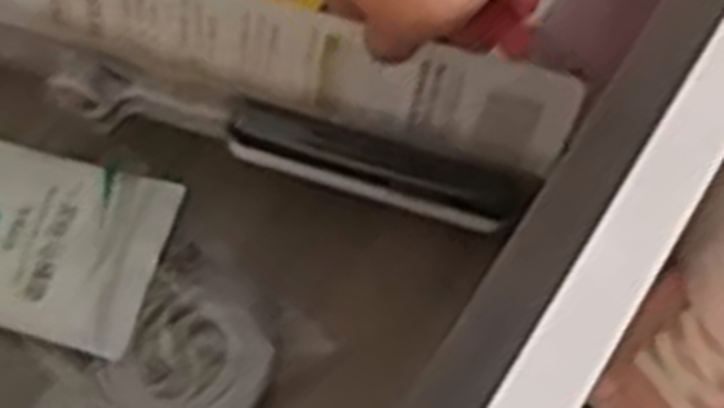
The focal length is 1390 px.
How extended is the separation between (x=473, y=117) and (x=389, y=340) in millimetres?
89

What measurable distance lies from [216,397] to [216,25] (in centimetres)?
13.6

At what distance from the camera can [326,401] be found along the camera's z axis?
51.2 cm

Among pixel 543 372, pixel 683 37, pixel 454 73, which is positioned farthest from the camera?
pixel 454 73

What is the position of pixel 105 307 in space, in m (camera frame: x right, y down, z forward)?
(-0.097, 0.039, 0.519)

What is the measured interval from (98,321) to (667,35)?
23.2 centimetres

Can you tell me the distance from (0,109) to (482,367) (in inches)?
10.70

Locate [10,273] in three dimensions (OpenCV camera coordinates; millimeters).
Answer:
(-134, 27, 518)

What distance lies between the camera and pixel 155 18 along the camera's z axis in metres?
0.507

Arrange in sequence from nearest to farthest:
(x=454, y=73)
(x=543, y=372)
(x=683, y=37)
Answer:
(x=543, y=372)
(x=683, y=37)
(x=454, y=73)

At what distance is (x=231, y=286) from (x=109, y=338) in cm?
5.1

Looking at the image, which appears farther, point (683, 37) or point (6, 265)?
point (6, 265)

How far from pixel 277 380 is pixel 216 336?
2.9 cm

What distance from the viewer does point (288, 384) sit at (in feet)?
1.689

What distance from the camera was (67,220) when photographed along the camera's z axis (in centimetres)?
53.2

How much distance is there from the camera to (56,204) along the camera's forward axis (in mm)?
534

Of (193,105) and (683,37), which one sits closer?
(683,37)

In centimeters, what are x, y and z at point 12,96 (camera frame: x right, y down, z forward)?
(-14.2, -4.4, 55.4)

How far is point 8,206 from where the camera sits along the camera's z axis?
532mm

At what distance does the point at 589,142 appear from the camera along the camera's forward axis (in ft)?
1.302

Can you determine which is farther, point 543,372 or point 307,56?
point 307,56

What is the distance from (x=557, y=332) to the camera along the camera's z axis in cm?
34.6

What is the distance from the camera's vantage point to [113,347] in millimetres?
514
